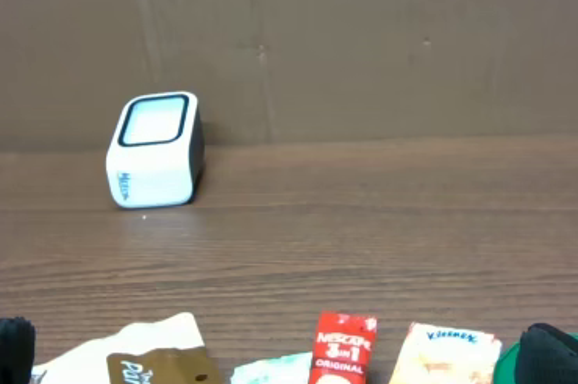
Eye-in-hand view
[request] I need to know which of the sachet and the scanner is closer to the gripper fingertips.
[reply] the sachet
